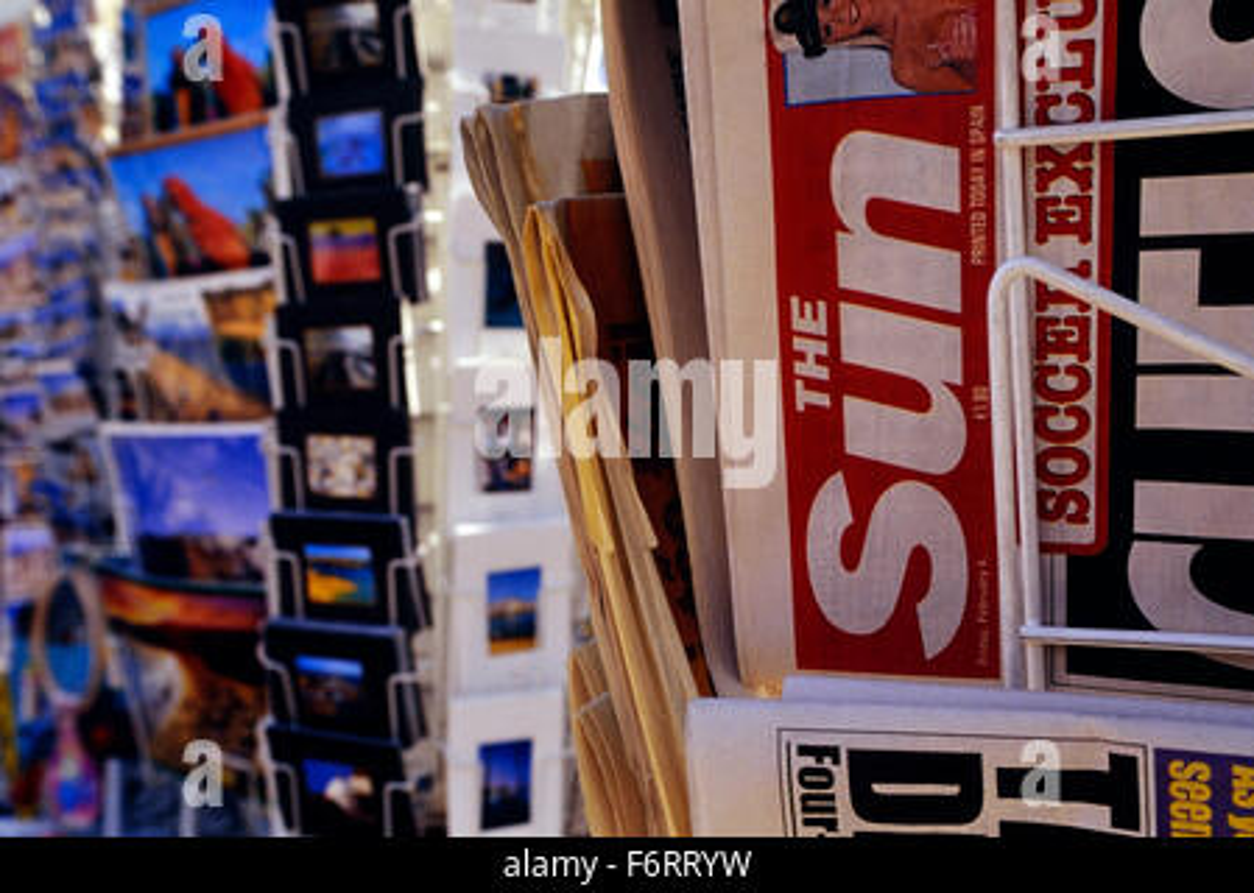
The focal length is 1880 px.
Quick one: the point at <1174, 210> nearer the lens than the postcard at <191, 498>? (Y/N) Y
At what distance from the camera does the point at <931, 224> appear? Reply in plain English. The distance between the lens and the point at <931, 224> is 61 cm.
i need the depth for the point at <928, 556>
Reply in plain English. Relative to the camera, the point at <928, 556> sits at a depth of 62 cm.
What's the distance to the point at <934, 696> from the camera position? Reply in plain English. The point at <934, 696> has a depth from the camera of 59 cm.
